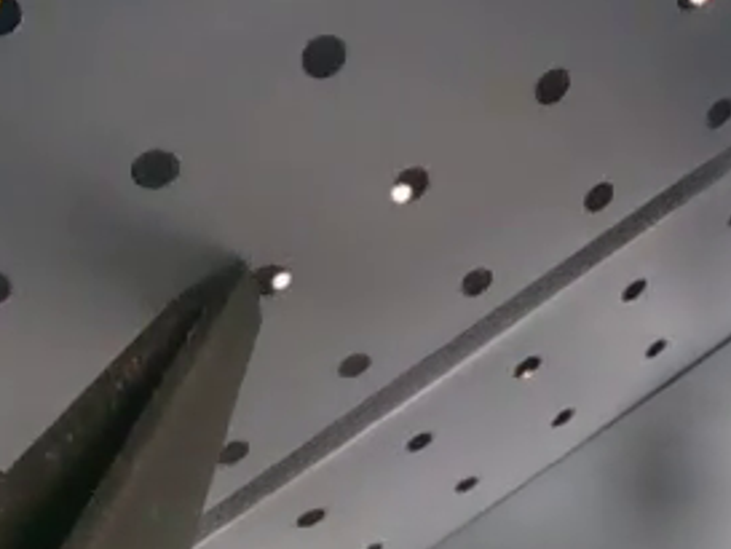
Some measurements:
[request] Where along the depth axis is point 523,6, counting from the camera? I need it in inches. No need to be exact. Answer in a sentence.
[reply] The depth of point 523,6 is 5 in.
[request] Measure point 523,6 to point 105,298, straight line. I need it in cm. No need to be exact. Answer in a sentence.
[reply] Taking depth into account, point 523,6 and point 105,298 are 7 cm apart.
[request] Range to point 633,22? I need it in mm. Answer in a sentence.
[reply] Looking through the camera, point 633,22 is about 126 mm away.
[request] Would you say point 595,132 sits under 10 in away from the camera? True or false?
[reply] true
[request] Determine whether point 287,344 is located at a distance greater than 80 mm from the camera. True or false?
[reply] true
